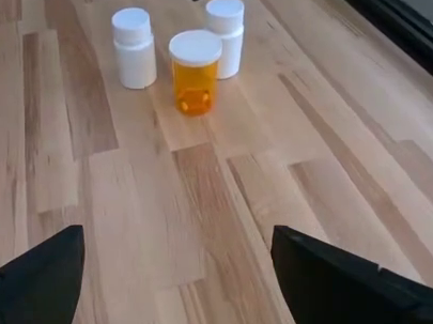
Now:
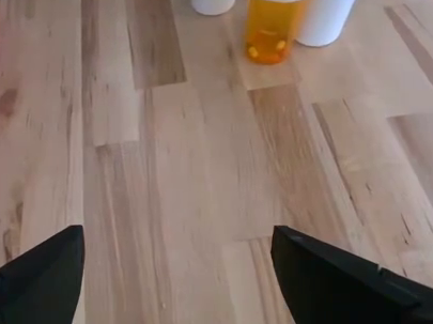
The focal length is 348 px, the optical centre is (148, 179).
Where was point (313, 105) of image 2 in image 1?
[227, 160]
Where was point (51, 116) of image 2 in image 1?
out of view
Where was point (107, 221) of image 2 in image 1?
hidden
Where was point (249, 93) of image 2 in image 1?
[173, 154]
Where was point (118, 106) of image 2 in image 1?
[58, 175]
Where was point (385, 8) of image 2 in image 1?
[279, 75]
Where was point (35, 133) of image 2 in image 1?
out of view
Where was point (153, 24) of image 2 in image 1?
[88, 99]
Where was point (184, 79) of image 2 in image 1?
[116, 146]
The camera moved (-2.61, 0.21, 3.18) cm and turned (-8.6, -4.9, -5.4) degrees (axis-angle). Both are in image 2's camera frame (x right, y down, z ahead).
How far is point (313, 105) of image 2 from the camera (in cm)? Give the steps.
Match in image 1: (227, 160)
Lens distortion: small
Corrected for the turn = (227, 160) rotated by (8.6, 4.9, 5.4) degrees = (265, 115)
Disparity in x = 265 − 313 = -48 px
Pixels from centre = 265 − 148 = 117 px
Depth = (focal length × move right − pixels from centre × move ahead) ÷ disparity = (348 × (-2.61) − 117 × 3.18) ÷ (-48) = (-908.28 − 372.06) ÷ (-48) = -1280.34 ÷ (-48) = 26.7 cm
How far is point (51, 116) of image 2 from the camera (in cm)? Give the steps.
Match in image 1: out of view, so can't triangulate
Depth by eye ≈ 28.3 cm
